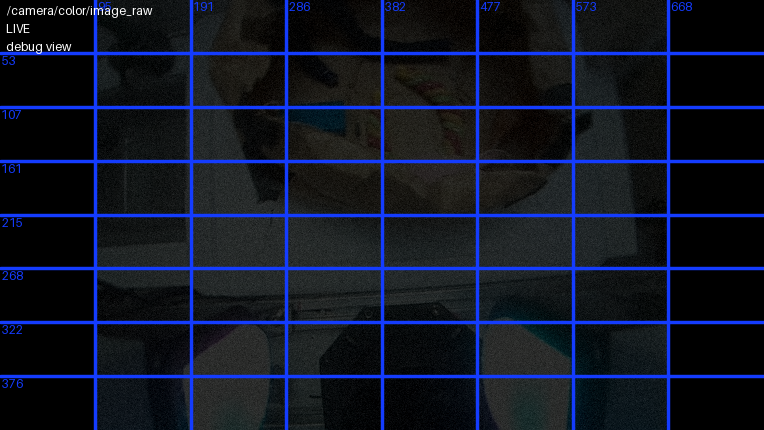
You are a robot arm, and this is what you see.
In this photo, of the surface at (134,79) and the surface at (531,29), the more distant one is the surface at (134,79).
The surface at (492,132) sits 281 mm from the camera.
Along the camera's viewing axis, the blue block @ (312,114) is 278 mm out.
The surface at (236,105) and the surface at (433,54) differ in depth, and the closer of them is the surface at (236,105).
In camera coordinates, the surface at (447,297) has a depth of 283 mm.
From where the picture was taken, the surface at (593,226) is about 282 mm away.
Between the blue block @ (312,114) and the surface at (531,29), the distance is 189 mm.
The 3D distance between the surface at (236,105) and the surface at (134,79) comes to 232 mm.
